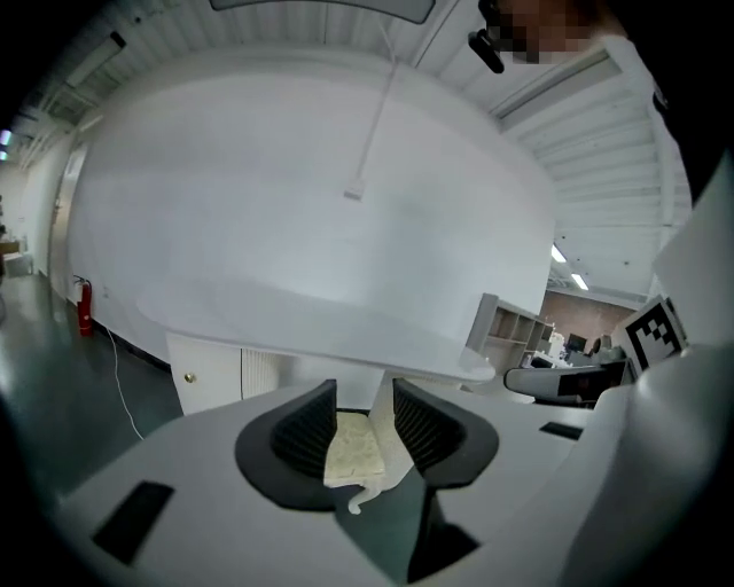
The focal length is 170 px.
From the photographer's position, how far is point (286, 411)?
0.210ft

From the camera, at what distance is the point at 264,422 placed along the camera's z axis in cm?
5.5
